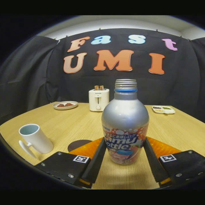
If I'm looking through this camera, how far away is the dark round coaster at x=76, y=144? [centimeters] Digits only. 25.3
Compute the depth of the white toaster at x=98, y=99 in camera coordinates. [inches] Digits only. 24.4
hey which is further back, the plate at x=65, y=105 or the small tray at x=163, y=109 plate
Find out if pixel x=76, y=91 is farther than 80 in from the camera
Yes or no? No.
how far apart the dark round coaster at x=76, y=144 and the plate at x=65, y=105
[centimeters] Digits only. 57.8
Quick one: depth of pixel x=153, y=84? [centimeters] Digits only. 75.3
